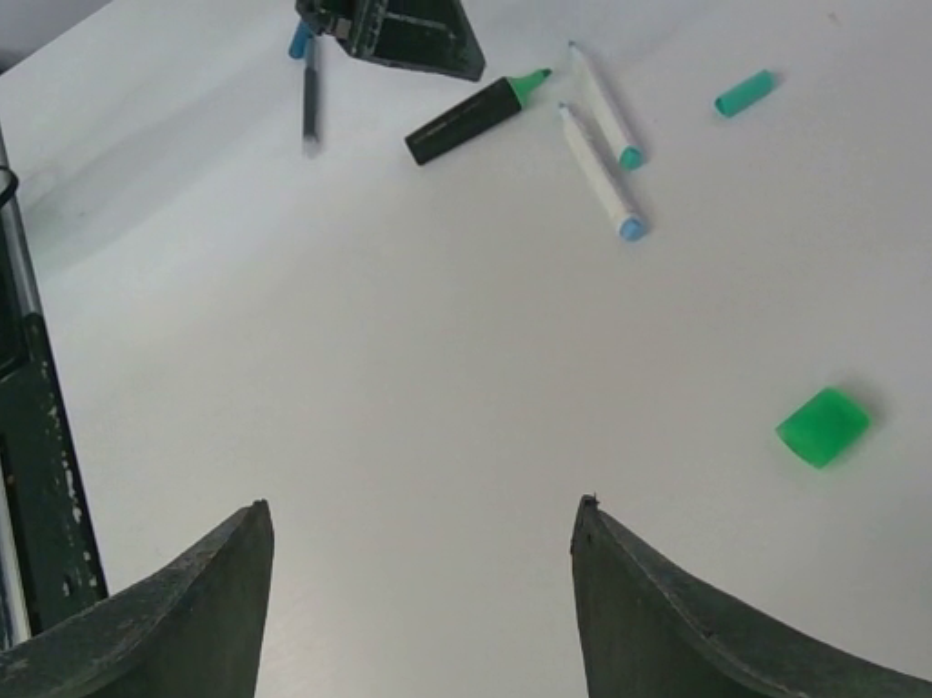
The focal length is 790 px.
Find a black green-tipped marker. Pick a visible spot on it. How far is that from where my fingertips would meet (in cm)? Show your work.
Where the fingertips would meet: at (423, 525), depth: about 14.9 cm
Black green-tipped marker: at (502, 99), depth: about 47.7 cm
Forward = object depth - fingertip depth = 47.7 - 14.9 = 32.8 cm
Right of the fingertips: about 4.5 cm
Down from the fingertips: about -22.3 cm
Distance = sqrt(forward^2 + right^2 + down^2) = sqrt(32.8^2 + 4.5^2 + (-22.3)^2) = 39.9 cm
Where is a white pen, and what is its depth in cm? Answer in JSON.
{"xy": [625, 219], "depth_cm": 41.9}
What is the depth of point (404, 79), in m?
0.532
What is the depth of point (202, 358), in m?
0.491
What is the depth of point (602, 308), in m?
0.415
